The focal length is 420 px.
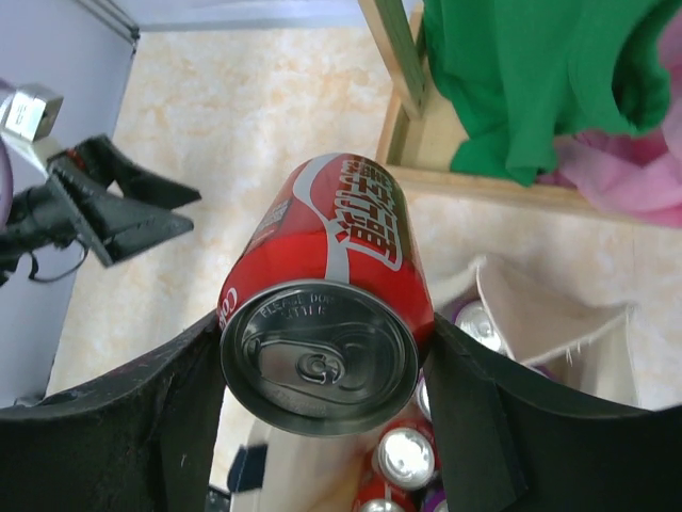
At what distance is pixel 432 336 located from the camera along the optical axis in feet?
0.415

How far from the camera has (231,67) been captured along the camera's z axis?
688mm

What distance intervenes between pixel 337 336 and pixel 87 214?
0.332 metres

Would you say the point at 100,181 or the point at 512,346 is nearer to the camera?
the point at 512,346

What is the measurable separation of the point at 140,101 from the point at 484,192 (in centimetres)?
63.0

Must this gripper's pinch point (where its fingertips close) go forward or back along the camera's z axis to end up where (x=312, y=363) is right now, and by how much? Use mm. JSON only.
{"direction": "back", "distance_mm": 28}

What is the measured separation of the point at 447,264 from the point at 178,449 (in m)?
0.469

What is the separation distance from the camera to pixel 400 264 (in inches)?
4.77

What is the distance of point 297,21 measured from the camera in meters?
0.653

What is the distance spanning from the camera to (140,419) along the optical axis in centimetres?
7.1

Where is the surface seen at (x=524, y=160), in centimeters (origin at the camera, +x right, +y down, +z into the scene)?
(16.7, -9.0, 37.7)

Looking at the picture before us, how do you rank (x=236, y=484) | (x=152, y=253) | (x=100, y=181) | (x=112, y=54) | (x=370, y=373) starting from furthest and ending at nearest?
(x=112, y=54) → (x=152, y=253) → (x=100, y=181) → (x=236, y=484) → (x=370, y=373)

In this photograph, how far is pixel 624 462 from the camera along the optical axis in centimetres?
4.9

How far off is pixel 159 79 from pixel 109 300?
1.311 ft

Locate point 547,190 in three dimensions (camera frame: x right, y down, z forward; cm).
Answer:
(22.2, -7.4, 44.7)

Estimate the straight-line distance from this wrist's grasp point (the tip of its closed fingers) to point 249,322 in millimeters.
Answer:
40

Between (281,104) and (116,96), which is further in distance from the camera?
(116,96)

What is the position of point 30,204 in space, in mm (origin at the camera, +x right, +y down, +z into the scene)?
(-285, -51, 379)

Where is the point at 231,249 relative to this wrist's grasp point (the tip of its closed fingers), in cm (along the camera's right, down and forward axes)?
(-16.3, -3.6, 48.9)

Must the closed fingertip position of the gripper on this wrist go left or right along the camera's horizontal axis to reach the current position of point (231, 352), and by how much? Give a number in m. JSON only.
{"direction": "left", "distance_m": 0.028}

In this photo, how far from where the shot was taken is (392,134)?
20.38 inches

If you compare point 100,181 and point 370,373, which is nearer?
point 370,373

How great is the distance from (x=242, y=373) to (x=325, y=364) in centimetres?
2.5

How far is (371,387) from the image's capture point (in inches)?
4.92

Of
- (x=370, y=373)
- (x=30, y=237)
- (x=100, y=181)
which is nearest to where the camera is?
(x=370, y=373)

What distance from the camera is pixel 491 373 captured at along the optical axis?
9.0 centimetres

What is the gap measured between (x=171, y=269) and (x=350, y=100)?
38.4 cm
